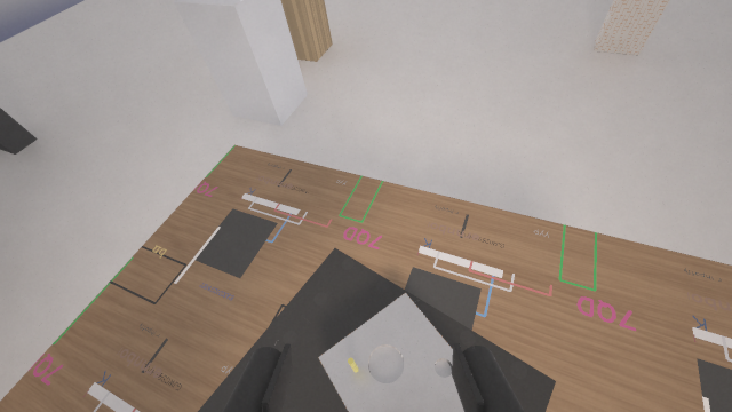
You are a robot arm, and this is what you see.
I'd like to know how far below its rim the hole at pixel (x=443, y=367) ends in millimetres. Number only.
9
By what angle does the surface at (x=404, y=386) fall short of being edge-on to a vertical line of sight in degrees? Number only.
90
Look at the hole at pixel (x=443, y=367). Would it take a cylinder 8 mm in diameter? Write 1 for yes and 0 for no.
1
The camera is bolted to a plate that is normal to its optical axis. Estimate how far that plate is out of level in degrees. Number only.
38
